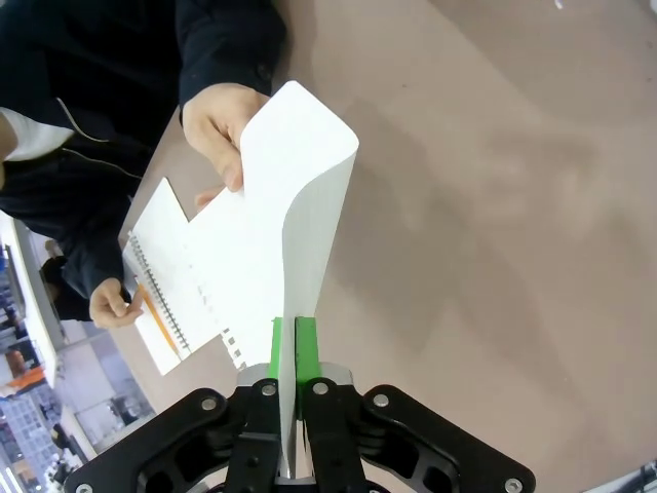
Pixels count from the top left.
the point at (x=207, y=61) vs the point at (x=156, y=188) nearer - The point at (x=207, y=61).
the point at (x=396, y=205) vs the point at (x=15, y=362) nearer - The point at (x=396, y=205).
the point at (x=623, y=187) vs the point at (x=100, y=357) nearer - The point at (x=623, y=187).
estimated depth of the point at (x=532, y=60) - 205 mm.
